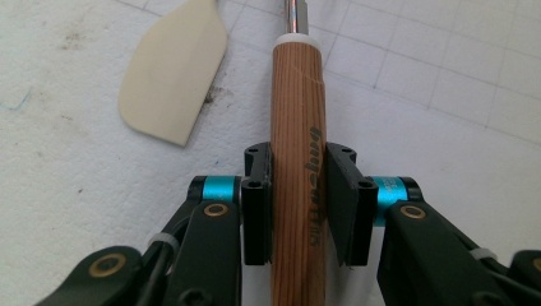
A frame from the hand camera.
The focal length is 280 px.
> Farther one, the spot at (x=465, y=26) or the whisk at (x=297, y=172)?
Looks like the spot at (x=465, y=26).
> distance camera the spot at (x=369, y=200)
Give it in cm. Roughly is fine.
7 cm or so.
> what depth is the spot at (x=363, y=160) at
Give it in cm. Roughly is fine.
Estimated at 11 cm.
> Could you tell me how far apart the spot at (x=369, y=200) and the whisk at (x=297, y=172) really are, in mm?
21 mm or so.
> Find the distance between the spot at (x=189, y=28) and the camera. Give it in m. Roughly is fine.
Depth: 0.13 m.
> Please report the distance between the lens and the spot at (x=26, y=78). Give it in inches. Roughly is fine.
The camera is 5 in from the spot at (x=26, y=78).
